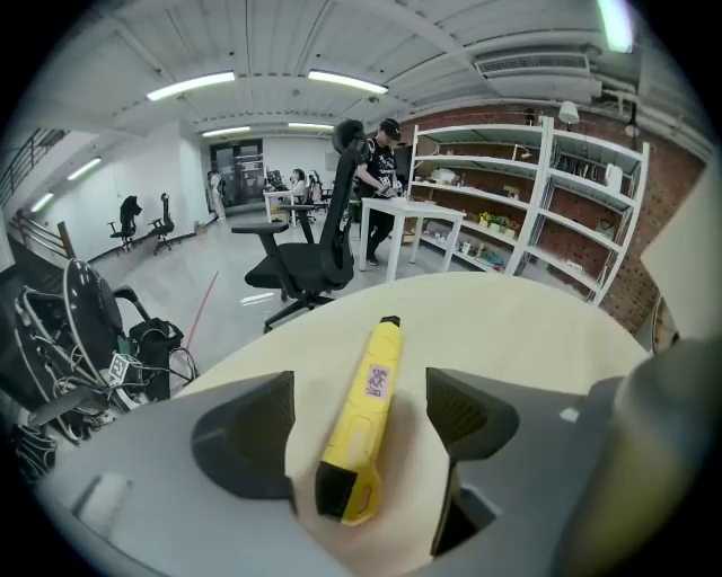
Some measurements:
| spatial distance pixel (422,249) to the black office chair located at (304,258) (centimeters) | 211.6 |
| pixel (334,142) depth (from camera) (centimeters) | 55.1 |
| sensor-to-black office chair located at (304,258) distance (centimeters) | 96.6 |
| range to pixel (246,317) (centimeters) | 115.5 |
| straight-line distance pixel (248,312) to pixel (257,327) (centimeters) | 20.4 |
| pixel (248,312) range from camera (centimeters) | 119.6 |
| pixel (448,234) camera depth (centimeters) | 248.6 |
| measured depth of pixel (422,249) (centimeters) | 256.3 |
